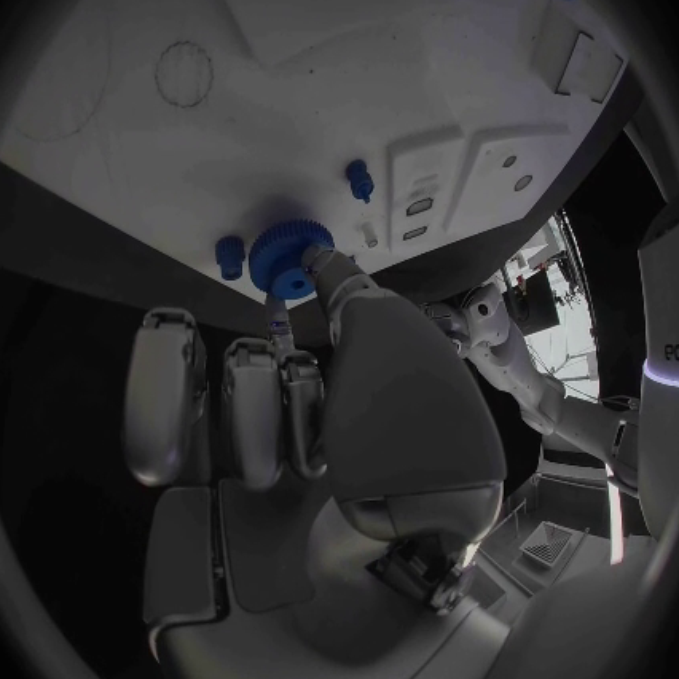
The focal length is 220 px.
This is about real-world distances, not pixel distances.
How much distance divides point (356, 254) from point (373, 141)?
11.6 cm

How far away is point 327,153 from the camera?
3.97 inches

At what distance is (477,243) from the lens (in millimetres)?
278

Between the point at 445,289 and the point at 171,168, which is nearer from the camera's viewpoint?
the point at 171,168

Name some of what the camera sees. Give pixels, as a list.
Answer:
- board (126, 105)
- gear (289, 252)

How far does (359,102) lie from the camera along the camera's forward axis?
77 millimetres

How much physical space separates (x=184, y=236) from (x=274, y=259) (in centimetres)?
6.5

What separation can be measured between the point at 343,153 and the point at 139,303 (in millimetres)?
208

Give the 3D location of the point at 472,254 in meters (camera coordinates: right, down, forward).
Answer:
(0.229, -0.113, 0.315)

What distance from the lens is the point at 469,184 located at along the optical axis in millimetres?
140

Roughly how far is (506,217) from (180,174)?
33.1cm

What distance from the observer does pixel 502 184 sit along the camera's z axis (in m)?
0.14

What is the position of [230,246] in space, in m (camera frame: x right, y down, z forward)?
(-0.074, -0.051, 0.129)

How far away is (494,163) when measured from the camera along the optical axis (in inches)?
4.73

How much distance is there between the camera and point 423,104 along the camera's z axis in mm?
82

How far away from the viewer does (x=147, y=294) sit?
0.473 ft

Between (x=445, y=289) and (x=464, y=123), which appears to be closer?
(x=464, y=123)
